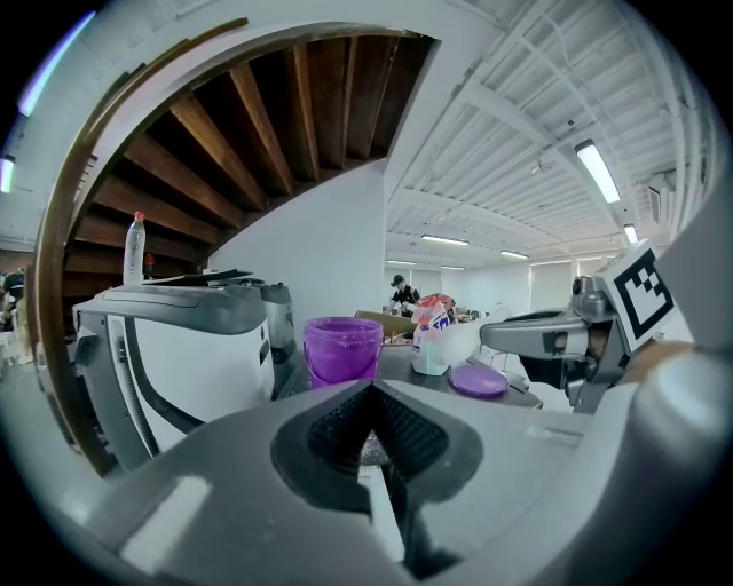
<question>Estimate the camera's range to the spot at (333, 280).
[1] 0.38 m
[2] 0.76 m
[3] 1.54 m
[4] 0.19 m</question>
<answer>[3] 1.54 m</answer>
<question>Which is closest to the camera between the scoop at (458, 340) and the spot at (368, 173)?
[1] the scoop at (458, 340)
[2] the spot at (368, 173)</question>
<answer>[1] the scoop at (458, 340)</answer>
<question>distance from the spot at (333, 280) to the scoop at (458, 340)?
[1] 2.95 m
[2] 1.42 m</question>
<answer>[2] 1.42 m</answer>
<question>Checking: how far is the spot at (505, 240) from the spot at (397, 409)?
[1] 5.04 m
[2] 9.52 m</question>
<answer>[1] 5.04 m</answer>
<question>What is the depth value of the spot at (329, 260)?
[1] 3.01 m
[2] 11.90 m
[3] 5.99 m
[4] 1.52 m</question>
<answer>[4] 1.52 m</answer>
